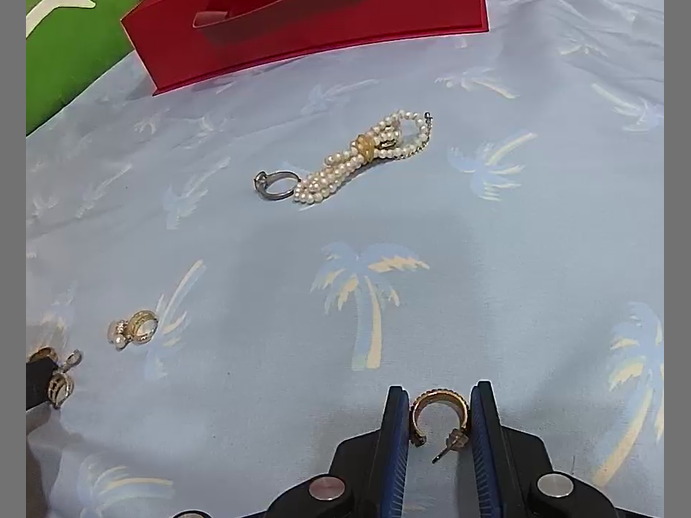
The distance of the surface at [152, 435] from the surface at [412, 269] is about 11.3 cm.
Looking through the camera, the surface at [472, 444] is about 10.4 cm away.
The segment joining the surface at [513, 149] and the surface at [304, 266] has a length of 10.9 cm.
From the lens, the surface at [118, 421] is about 15.1 cm away.
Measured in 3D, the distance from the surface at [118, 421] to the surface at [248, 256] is 8.7 cm.
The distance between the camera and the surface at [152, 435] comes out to 14.3 cm.
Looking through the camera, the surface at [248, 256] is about 19.2 cm away.
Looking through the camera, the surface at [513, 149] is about 19.6 cm away.
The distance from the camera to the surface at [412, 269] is 16.1 cm.
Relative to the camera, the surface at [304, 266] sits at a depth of 17.8 cm.
